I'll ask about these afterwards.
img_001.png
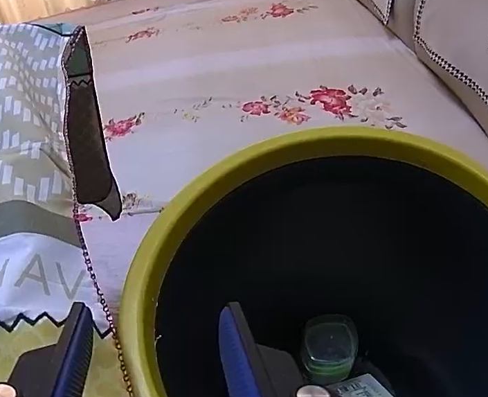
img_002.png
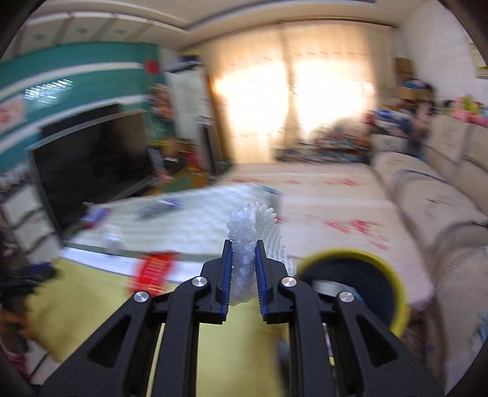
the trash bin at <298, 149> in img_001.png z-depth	26.3 cm
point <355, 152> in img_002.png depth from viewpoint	206.3 cm
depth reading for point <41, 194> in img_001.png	19.4 cm
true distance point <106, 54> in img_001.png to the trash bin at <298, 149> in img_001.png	149.4 cm
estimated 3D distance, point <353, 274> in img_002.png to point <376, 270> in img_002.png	5.6 cm
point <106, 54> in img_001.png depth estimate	154.0 cm
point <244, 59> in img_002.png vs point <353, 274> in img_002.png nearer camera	point <353, 274> in img_002.png
